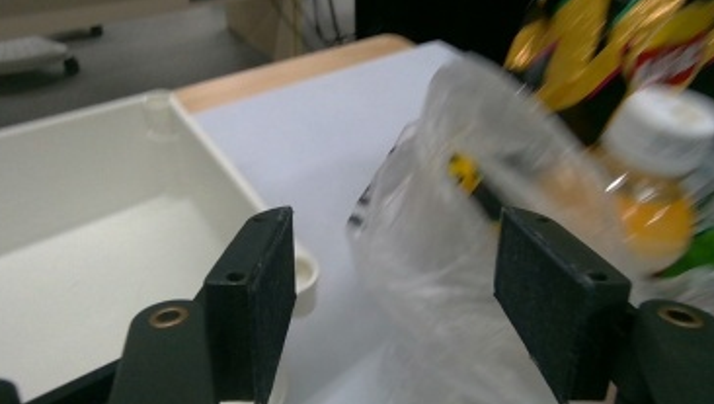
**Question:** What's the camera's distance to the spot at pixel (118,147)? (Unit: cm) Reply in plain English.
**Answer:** The spot at pixel (118,147) appears at a camera distance of 28.3 cm.

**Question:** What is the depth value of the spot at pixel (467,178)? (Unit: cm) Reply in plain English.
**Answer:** The depth of the spot at pixel (467,178) is 18.8 cm.

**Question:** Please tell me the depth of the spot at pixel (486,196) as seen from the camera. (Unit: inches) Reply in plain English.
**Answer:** Measured from the camera, the spot at pixel (486,196) is 7.2 in away.

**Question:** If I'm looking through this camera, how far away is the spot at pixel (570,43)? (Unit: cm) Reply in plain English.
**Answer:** The z-distance from the camera to the spot at pixel (570,43) is 17.0 cm.

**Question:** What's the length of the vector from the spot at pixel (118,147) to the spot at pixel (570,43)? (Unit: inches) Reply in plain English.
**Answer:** The straight-line distance between the spot at pixel (118,147) and the spot at pixel (570,43) is 10.7 in.

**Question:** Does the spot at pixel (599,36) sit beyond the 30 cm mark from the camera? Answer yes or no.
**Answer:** no

